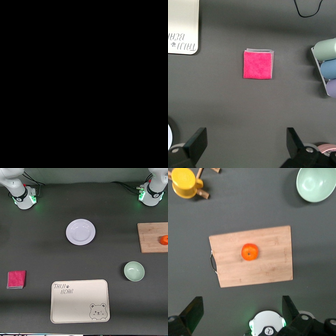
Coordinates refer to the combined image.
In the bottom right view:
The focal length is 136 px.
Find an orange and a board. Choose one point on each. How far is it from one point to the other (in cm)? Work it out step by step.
Orange: pixel (250, 252), depth ≈ 51.0 cm
Board: pixel (271, 269), depth ≈ 59.1 cm
Offset in the image plane ≈ 12.0 cm
Depth offset = 59.1 − 51.0 = 8.1 cm
Total distance = √(offset in the image plane² + depth offset²) = √(12.0² + 8.1²) = 14.5 cm
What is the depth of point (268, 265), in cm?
58.5
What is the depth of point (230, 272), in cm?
59.8
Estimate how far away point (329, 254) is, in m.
0.579
